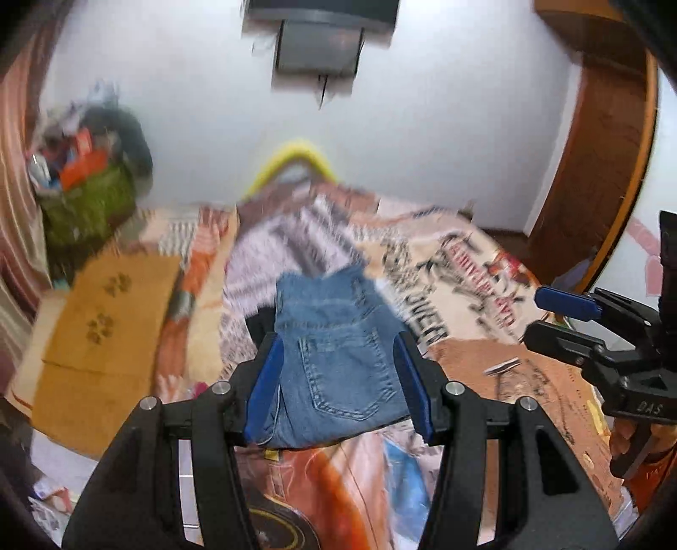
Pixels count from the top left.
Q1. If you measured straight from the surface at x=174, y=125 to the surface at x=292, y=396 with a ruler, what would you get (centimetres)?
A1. approx. 143 centimetres

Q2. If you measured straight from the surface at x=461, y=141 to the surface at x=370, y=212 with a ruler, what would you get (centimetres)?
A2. approx. 123 centimetres

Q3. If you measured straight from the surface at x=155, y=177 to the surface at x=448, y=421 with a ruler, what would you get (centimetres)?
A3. approx. 165 centimetres

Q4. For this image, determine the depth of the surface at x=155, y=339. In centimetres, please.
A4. approx. 39 centimetres

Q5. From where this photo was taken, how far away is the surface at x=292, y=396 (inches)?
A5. approx. 12 inches

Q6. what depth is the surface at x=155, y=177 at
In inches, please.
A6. approx. 45 inches

